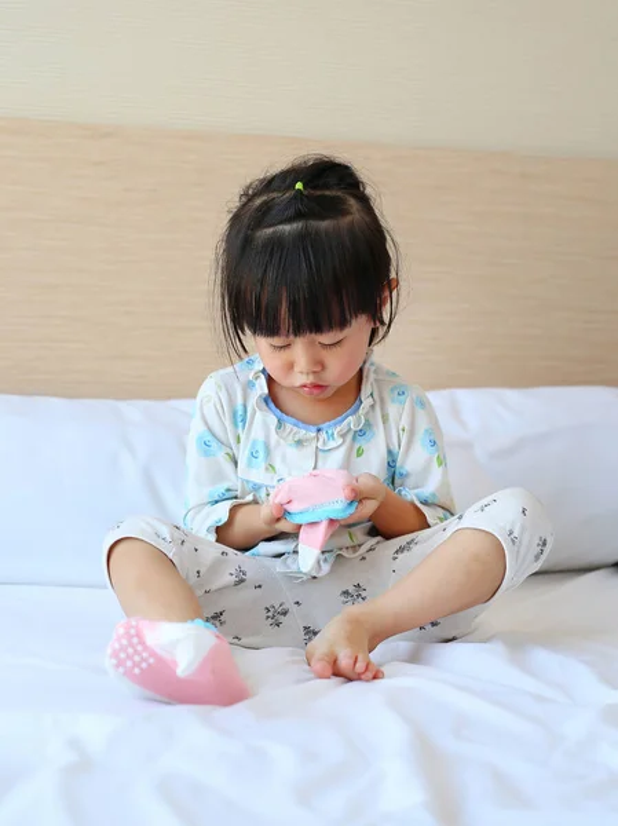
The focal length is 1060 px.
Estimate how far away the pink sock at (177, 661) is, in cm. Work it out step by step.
Edge pixels: (108, 662), (236, 663)
Real size ≈ 11.1 cm
Size in pixels = √((236 − 108)² + (663 − 662)²) = 128 px
Distance from the camera = focal length × real size / size in pixels = 1060 × 11.1 / 128 = 91.9 cm
